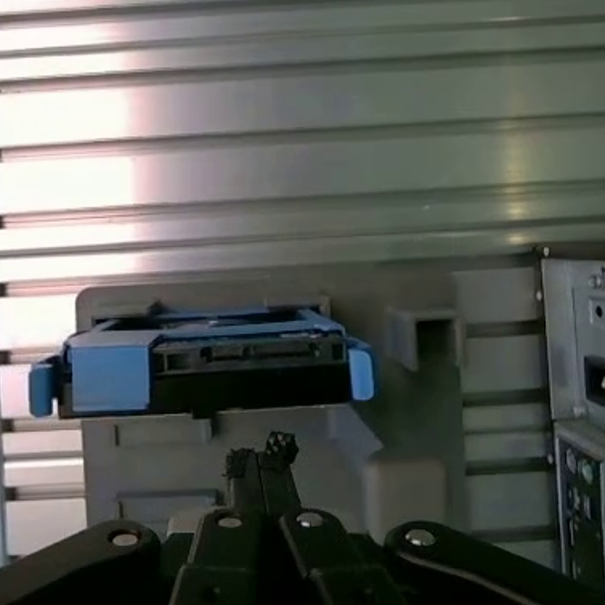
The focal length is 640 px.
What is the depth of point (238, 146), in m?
0.372
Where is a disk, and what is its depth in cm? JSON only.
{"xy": [194, 371], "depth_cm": 21.6}
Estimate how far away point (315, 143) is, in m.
0.371
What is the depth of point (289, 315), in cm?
32.2
